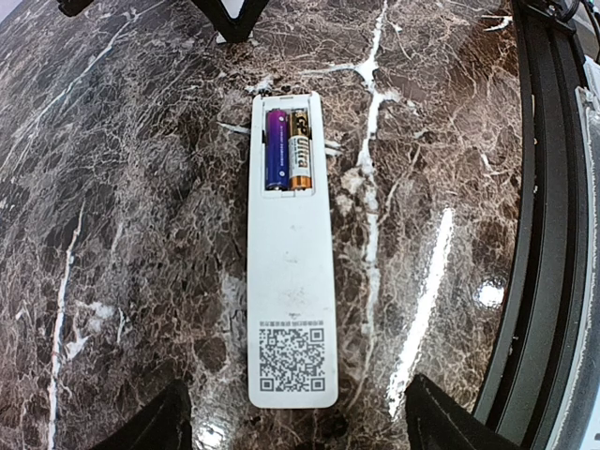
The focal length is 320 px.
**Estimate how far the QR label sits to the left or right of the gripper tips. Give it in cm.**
0.2 cm to the left.

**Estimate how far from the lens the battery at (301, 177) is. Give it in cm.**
14.2 cm.

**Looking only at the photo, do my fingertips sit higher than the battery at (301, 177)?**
No.

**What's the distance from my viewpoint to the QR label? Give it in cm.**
11.7 cm.

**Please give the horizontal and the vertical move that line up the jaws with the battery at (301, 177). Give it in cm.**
0.1 cm to the right / 4.9 cm up.

